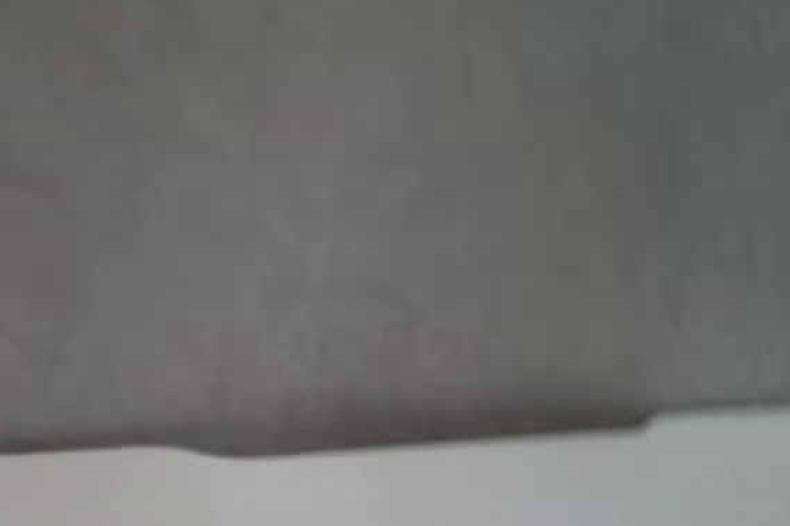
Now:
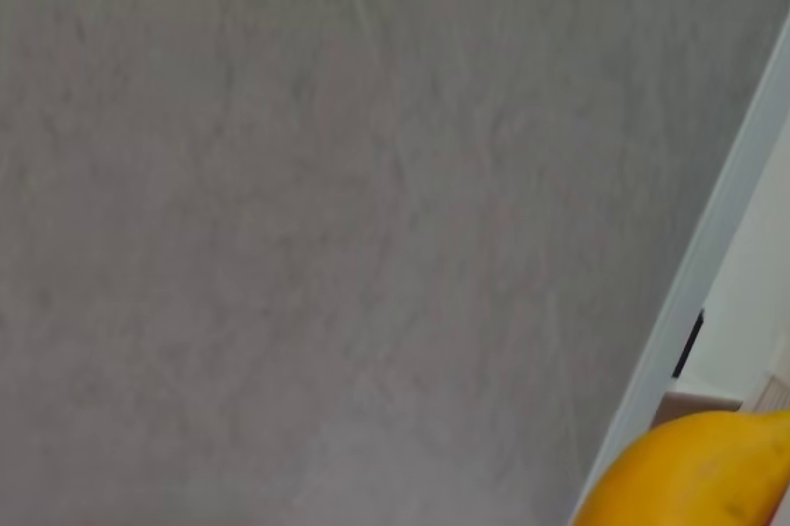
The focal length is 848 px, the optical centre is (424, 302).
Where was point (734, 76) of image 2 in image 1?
out of view
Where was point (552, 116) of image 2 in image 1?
out of view
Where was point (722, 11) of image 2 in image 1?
out of view
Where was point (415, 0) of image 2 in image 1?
out of view
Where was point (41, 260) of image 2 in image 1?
[484, 117]
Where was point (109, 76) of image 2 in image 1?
out of view
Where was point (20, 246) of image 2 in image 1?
[470, 107]
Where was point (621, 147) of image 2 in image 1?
out of view
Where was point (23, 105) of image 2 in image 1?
out of view
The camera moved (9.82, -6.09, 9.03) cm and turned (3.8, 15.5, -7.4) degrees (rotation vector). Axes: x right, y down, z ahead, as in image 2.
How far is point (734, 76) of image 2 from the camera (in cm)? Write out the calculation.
Same point in image 1: out of view, so can't triangulate
Depth: about 71.7 cm
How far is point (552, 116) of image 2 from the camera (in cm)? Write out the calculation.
Same point in image 1: out of view, so can't triangulate
Depth: about 60.6 cm
